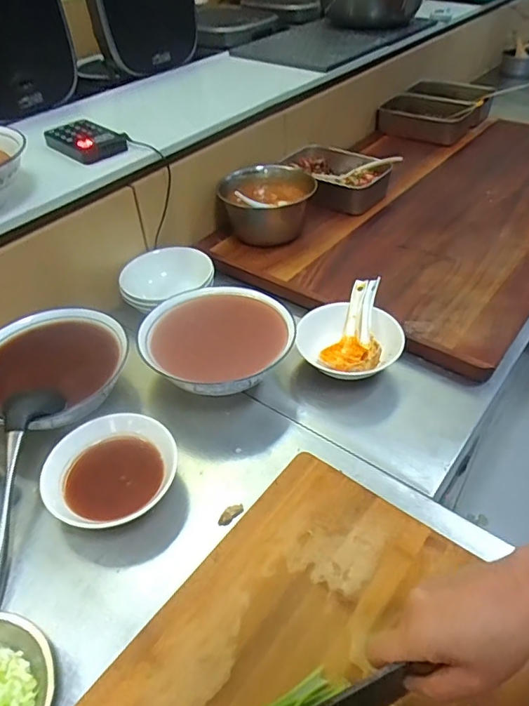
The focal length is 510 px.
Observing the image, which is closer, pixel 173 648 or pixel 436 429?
pixel 173 648

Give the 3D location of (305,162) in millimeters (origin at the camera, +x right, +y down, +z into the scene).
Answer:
(93, -433, 1160)

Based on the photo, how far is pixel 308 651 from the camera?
477 mm

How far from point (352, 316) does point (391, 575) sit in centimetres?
40.3

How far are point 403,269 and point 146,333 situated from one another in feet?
1.565

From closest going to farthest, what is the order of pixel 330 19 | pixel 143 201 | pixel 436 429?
pixel 436 429 < pixel 143 201 < pixel 330 19

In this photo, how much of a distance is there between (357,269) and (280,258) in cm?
14.2

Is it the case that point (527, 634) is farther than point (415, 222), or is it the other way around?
point (415, 222)

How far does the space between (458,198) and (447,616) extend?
2.982ft

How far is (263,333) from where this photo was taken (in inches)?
30.54

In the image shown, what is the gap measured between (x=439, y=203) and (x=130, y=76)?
2.319 feet

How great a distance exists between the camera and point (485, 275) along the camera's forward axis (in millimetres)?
895

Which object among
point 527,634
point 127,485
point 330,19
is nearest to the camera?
point 527,634

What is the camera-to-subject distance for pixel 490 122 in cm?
123.4

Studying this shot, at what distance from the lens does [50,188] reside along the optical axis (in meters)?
0.757

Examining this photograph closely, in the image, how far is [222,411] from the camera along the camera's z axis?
0.734 m

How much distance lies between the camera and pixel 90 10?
103.2 centimetres

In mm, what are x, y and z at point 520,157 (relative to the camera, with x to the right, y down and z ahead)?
(579, -442, 1156)

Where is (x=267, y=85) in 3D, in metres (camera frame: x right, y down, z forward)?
(0.007, -0.577, 1.104)

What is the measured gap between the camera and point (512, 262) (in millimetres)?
896

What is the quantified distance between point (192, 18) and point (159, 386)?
0.950 meters

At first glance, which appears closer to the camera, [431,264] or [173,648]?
[173,648]

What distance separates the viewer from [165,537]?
1.970ft
